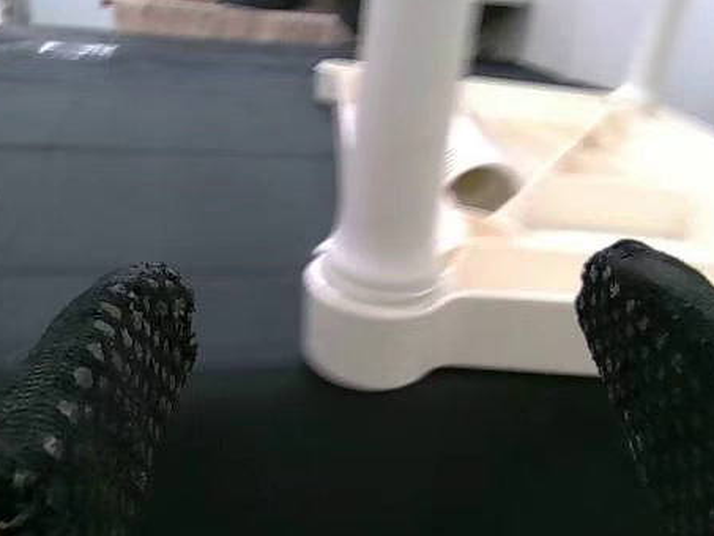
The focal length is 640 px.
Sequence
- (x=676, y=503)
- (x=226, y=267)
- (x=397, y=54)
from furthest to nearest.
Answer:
(x=226, y=267) → (x=397, y=54) → (x=676, y=503)

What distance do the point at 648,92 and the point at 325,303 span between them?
59.3cm

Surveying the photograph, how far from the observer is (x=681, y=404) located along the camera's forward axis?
0.246ft

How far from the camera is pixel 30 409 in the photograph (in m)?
0.06

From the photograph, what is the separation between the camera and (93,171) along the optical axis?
413mm

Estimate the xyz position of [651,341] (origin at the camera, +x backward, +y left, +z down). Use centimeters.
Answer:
(-8.1, -3.7, 0.9)

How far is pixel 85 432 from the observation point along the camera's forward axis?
0.06 m

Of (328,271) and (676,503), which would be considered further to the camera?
(328,271)

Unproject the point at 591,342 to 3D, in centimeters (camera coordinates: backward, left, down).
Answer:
(-10.0, -3.6, 1.1)

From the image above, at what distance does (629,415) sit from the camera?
3.42 inches

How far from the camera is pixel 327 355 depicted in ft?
0.68

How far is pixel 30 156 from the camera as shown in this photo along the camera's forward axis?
1.393 ft

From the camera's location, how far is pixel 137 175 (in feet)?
1.35

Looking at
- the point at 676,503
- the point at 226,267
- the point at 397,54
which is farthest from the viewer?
the point at 226,267

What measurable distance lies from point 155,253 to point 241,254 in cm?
4.4

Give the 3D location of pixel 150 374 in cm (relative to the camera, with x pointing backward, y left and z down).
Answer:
(-8.3, 2.7, 1.4)

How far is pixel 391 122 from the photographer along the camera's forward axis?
0.17 metres

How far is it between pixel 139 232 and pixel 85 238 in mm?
28

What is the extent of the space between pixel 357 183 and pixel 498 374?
3.42 inches

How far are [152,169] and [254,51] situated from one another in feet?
1.44

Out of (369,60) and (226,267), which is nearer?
(369,60)

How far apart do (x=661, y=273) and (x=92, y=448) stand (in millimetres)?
72

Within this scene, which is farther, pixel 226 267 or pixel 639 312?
pixel 226 267
